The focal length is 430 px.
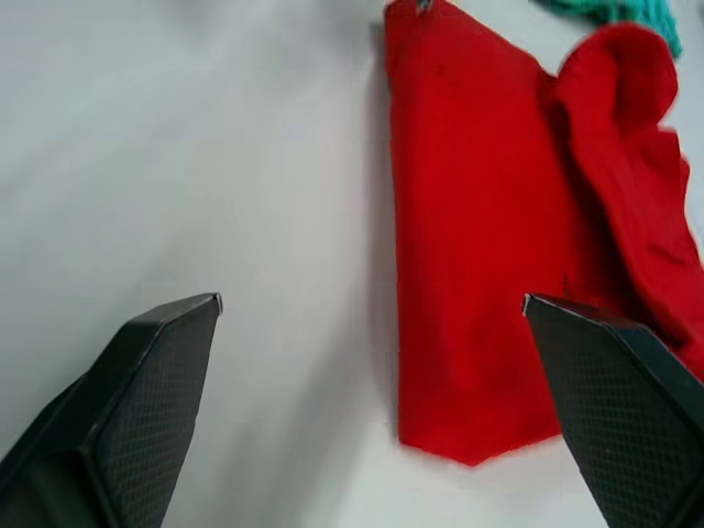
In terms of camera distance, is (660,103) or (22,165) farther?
(660,103)

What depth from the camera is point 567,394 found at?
0.273ft

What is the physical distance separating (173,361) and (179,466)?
2.2 centimetres

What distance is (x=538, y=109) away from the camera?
0.224m

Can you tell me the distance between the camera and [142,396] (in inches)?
2.49

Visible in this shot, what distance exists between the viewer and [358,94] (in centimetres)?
20.1

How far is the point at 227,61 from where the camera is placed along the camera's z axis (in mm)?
178

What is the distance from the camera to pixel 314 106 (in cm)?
18.5

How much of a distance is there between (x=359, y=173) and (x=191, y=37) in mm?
89

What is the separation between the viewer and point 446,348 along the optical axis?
0.137m

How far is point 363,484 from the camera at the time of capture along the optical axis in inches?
4.81

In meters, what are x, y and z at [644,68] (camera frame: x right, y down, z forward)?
(0.161, -0.107, 0.238)

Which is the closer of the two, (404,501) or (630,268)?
(404,501)

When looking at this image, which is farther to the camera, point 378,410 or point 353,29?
point 353,29

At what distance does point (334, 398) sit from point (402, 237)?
6.2cm

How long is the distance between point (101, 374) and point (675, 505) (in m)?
0.082

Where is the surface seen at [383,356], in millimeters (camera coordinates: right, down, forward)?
(10, 32, 144)

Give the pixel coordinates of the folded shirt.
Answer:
(496, 254)
